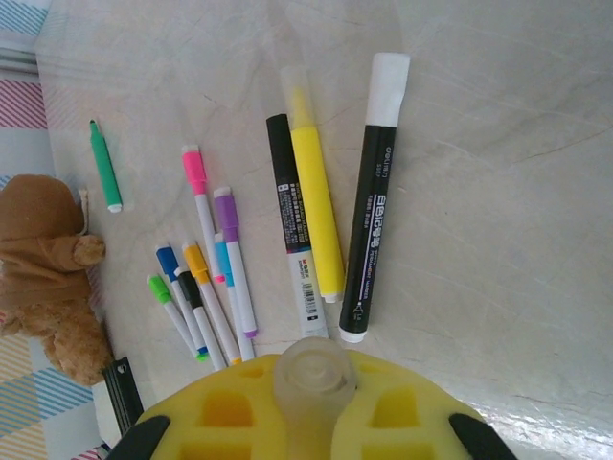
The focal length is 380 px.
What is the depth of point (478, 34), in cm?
15.0
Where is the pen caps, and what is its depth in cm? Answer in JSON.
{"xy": [192, 158], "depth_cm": 30.1}
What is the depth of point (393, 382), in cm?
7.3
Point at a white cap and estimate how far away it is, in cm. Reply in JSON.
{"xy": [387, 91], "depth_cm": 17.3}
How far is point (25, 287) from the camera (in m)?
0.48
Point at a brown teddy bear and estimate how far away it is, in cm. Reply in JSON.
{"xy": [48, 269], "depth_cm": 49.5}
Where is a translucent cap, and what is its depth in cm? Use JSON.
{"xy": [315, 377], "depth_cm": 7.5}
